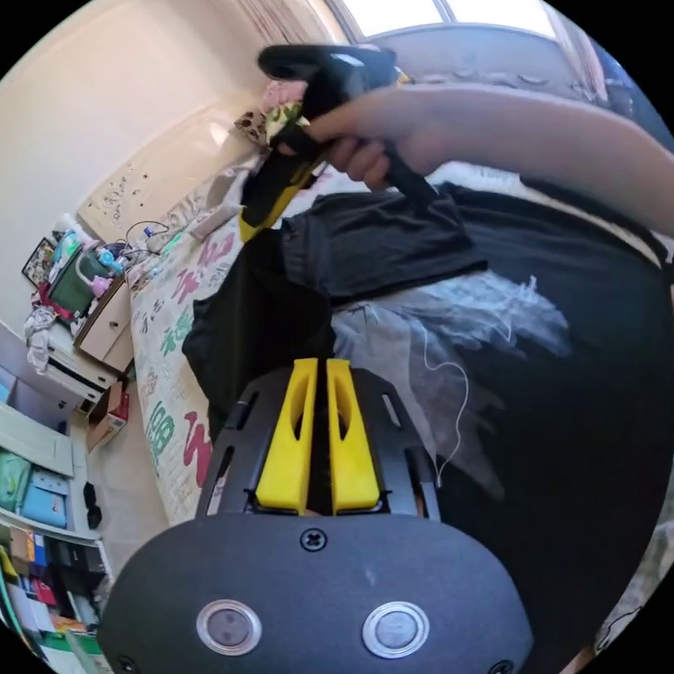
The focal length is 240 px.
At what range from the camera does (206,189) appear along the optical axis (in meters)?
1.026

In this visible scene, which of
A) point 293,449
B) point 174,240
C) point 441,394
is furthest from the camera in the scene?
point 174,240

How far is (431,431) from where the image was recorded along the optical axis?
0.151 m

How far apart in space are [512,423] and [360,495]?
14.0cm

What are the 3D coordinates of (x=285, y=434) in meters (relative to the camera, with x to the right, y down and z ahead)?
(-0.018, 0.034, 0.076)

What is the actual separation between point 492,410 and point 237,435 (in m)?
0.164

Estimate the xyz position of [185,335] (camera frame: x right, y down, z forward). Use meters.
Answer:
(-0.254, -0.006, 0.345)

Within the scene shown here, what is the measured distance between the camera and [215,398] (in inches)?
8.69

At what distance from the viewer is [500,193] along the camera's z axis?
245mm

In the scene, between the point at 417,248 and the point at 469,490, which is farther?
the point at 417,248

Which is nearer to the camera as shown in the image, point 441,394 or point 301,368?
point 301,368

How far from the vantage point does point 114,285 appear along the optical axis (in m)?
0.950

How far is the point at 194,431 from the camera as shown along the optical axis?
0.725 feet

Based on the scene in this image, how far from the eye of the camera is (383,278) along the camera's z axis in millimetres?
238

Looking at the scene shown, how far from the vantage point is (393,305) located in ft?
0.724

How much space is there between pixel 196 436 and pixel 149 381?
8.51 inches

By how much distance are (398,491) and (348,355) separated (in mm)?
153

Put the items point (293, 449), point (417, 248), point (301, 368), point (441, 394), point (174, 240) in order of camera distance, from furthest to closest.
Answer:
1. point (174, 240)
2. point (417, 248)
3. point (441, 394)
4. point (301, 368)
5. point (293, 449)

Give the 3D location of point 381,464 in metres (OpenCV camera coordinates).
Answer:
(0.015, 0.040, 0.067)

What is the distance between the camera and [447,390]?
163 mm

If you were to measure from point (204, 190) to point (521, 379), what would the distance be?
4.844 ft

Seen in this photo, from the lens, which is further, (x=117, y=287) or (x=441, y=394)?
(x=117, y=287)

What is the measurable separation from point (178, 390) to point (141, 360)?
246mm
